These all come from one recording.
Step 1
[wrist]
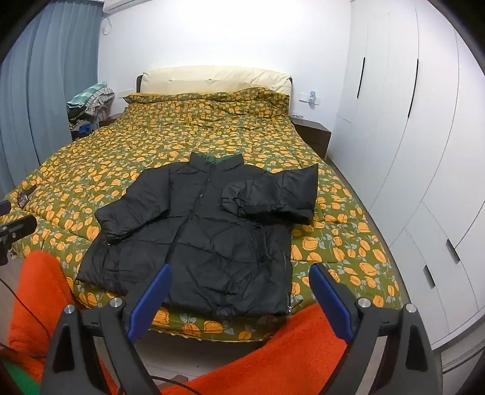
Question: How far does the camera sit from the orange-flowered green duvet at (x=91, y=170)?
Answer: Close to 683 mm.

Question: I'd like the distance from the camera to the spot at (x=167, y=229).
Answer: Roughly 415 mm from the viewpoint.

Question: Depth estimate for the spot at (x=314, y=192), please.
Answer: Roughly 475 mm.

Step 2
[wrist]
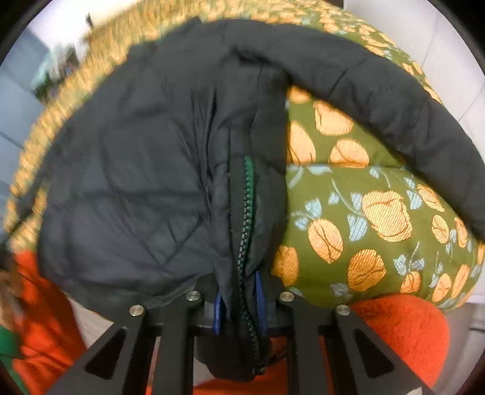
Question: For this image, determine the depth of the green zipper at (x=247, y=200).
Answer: Roughly 105 mm from the viewpoint.

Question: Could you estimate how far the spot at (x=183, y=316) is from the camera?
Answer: About 62 mm.

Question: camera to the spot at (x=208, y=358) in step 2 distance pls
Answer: Its depth is about 78 mm.

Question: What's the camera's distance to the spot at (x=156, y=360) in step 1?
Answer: That's 521 mm.

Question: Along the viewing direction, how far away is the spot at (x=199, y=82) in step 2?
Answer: Roughly 189 mm from the viewpoint.

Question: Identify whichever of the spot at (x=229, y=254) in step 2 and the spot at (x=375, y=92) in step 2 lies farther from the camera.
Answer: My answer is the spot at (x=375, y=92) in step 2.

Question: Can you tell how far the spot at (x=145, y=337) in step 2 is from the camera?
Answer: It's 55 mm away.

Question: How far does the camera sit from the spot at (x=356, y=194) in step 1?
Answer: 1489 mm.

